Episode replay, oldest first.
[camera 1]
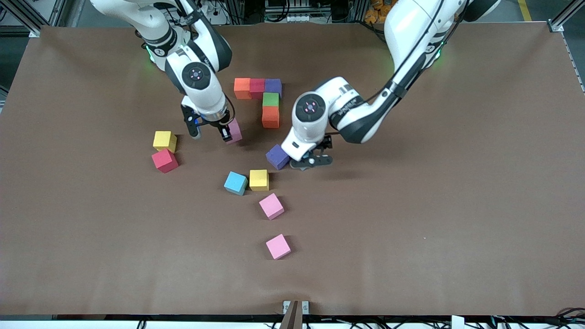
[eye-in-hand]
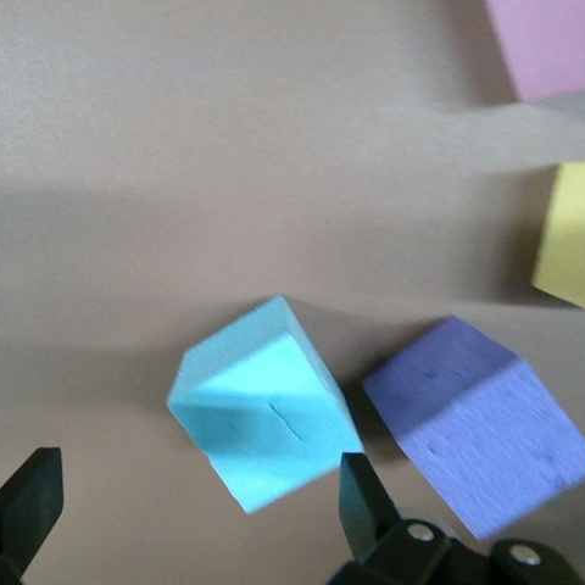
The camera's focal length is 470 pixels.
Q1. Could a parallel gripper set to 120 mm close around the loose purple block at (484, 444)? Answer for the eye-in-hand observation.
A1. yes

